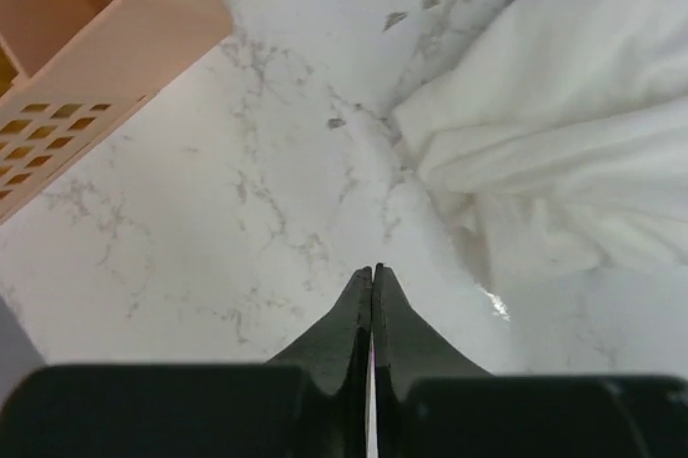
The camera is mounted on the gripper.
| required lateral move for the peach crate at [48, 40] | Left |
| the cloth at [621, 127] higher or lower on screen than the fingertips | Higher |
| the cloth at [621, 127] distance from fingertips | 14.6 cm |
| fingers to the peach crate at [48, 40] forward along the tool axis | 12.4 cm |
